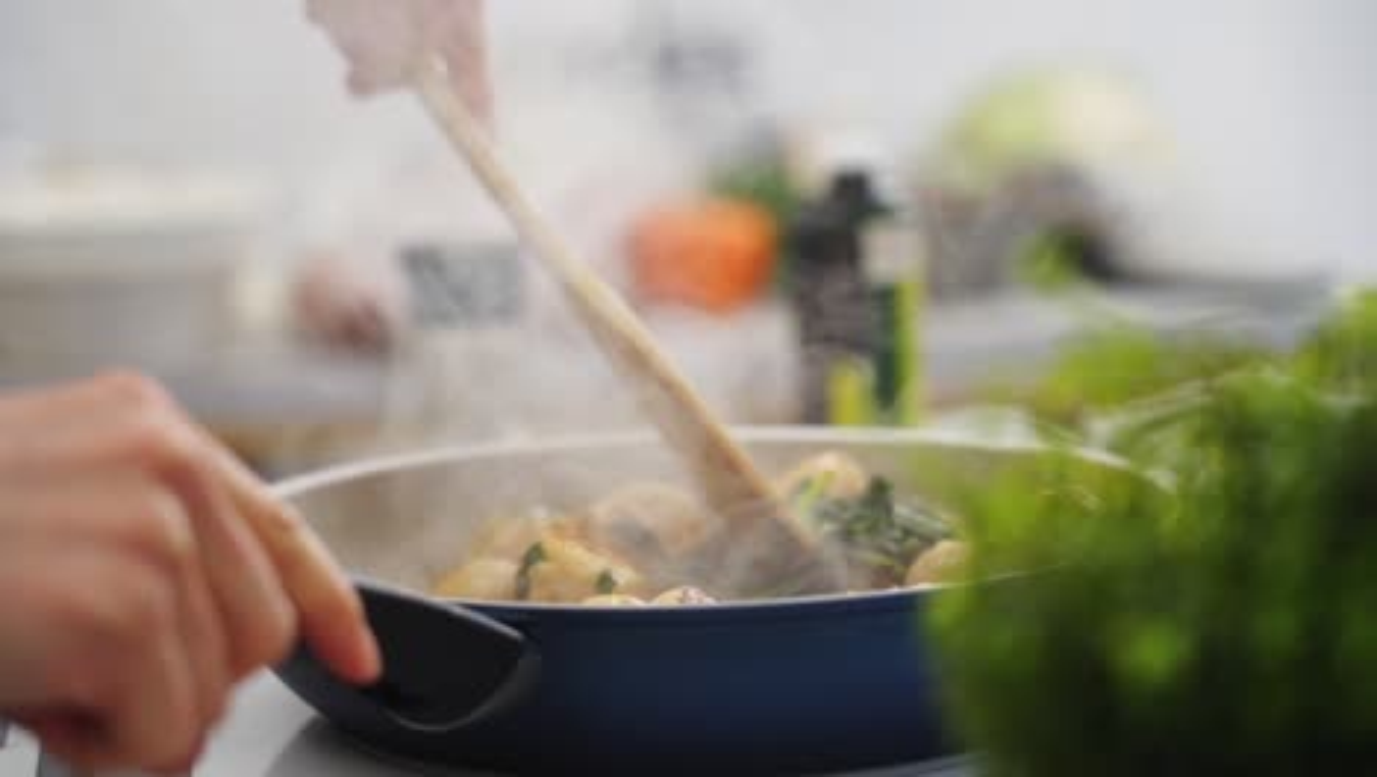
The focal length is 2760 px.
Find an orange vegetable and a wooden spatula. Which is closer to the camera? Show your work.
Orange vegetable: at (704, 254), depth ≈ 196.0 cm
Wooden spatula: at (622, 342), depth ≈ 94.2 cm
Comparison: 94.2 < 196.0
Closer to the camera: wooden spatula
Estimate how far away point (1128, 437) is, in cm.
63.3
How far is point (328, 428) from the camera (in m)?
1.83
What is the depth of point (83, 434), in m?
0.66
